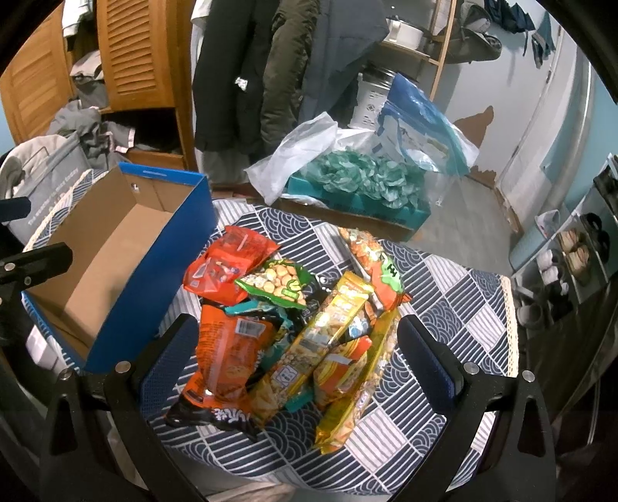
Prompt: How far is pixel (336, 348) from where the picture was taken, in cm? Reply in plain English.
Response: Pixel (336, 348) sits 25.5 cm from the camera.

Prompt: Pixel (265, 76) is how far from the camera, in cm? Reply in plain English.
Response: Measured from the camera, pixel (265, 76) is 43.0 cm away.

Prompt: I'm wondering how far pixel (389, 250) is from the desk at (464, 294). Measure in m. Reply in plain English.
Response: The direct distance between the desk at (464, 294) and pixel (389, 250) works out to 0.174 m.

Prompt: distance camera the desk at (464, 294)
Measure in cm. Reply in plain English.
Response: The depth of the desk at (464, 294) is 36.3 cm.

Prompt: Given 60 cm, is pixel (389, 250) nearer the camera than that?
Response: yes

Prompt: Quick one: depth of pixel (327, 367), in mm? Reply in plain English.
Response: Pixel (327, 367) appears at a camera distance of 228 mm.

